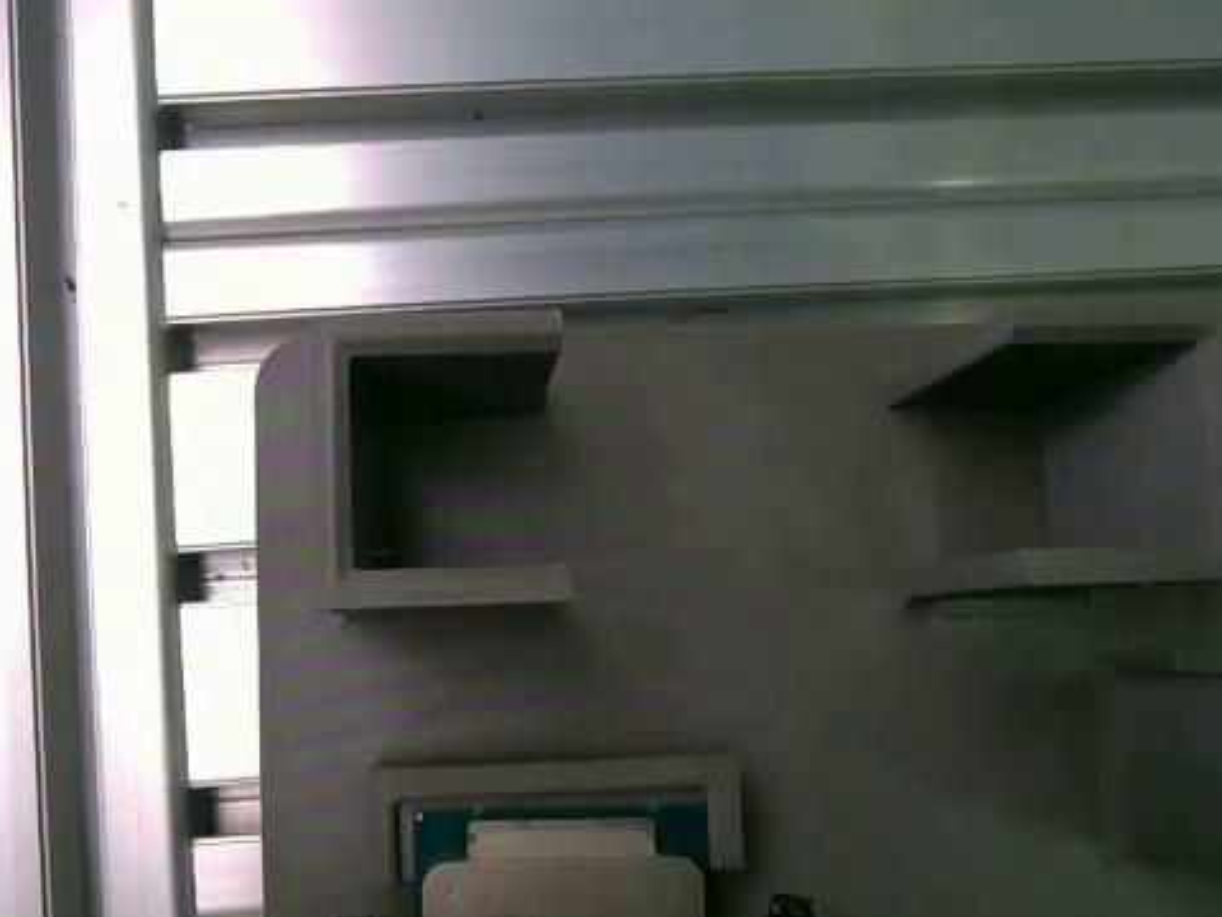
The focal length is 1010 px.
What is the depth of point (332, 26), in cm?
18.0
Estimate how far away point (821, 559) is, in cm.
17.1
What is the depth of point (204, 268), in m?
0.177
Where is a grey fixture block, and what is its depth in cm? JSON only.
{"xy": [1090, 447], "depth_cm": 16.0}
